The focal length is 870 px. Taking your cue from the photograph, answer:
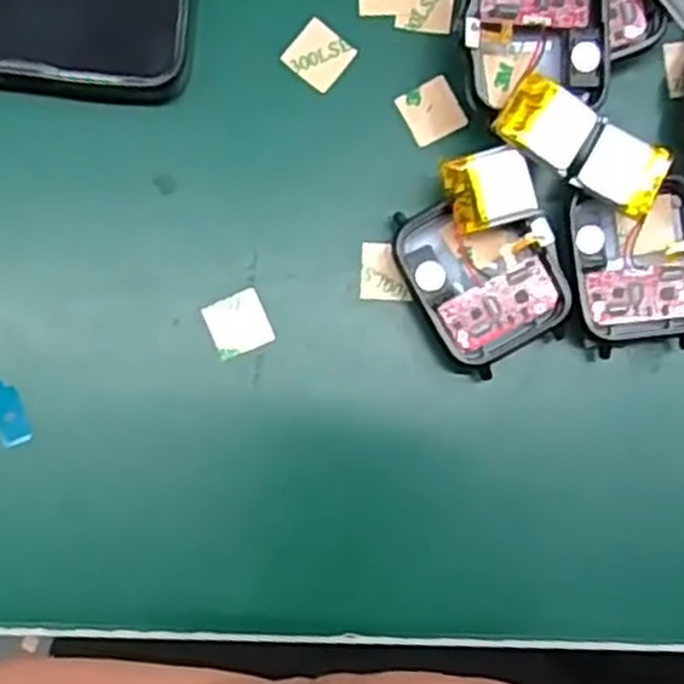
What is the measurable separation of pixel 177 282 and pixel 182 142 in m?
0.04

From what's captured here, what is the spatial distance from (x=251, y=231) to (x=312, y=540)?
85 mm

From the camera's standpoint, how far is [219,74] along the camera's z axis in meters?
0.24

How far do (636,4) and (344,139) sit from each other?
85 millimetres

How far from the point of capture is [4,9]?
8.91 inches

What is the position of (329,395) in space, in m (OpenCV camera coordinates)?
(-0.003, 0.014, 0.235)

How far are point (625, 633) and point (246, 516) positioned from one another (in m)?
0.11

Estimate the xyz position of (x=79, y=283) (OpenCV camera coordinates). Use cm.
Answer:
(-7.0, -1.5, 23.2)

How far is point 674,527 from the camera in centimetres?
23.7

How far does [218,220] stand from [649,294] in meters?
0.12

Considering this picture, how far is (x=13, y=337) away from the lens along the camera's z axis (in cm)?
22.9

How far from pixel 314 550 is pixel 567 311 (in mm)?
92

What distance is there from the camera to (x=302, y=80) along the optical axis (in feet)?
0.79

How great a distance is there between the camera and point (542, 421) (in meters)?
0.24

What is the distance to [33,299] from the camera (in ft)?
0.76

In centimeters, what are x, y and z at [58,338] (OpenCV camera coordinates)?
(-7.5, -0.1, 23.0)

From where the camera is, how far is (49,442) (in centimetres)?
22.9

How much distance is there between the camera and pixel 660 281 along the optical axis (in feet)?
0.76
